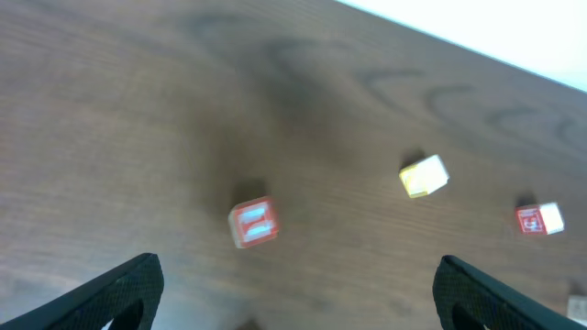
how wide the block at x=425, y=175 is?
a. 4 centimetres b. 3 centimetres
a
